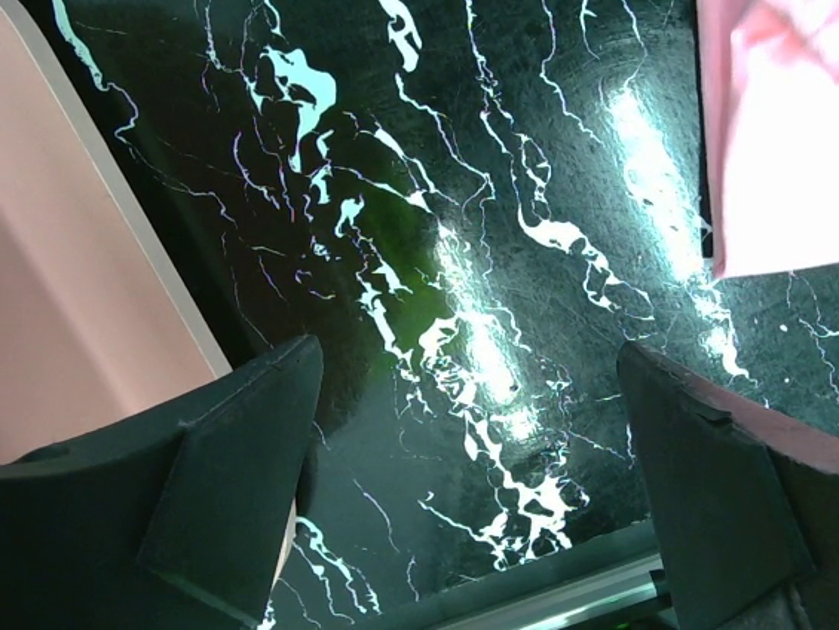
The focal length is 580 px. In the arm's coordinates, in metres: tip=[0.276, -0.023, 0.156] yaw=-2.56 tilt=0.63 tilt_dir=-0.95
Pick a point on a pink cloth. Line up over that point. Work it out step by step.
Pink cloth: pixel (823, 9)
Going straight down, the gripper lands at: (480, 249)
Offset right in the image ≈ 0.143 m
Offset up in the image ≈ 0.110 m
Image right, in the arm's axes = (cos(yaw), sin(yaw)) = (cos(-2.56), sin(-2.56)) = (-0.836, -0.549)
Image up, in the arm's axes = (-sin(yaw), cos(yaw)) = (0.549, -0.836)
Move = offset right · image right + offset up · image up = 0.143 · (-0.836, -0.549) + 0.110 · (0.549, -0.836) = (-0.059, -0.170) m
Goal = tip + move = (0.276, -0.023) + (-0.059, -0.170) = (0.217, -0.193) m
Length of the move = √((-0.059)² + (-0.170)²) = 0.180 m
Already lined up (within 0.02 m)? 0.180 ≥ 0.02, so no
